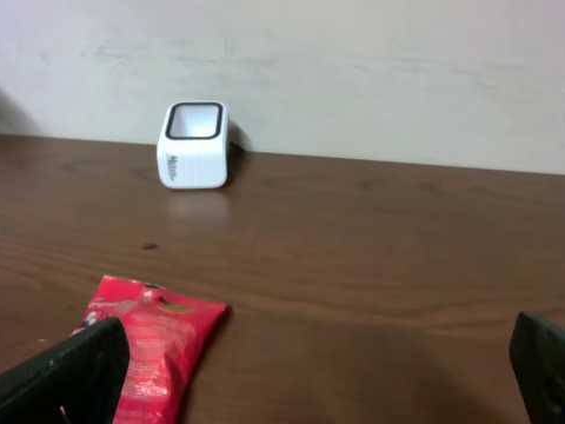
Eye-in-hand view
Distance to the camera of the red packet, compared with the white barcode scanner: closer.
In image terms, the vertical direction the red packet must move to reach the white barcode scanner is up.
Answer: to be horizontally centred in the photo, the white barcode scanner moves right.
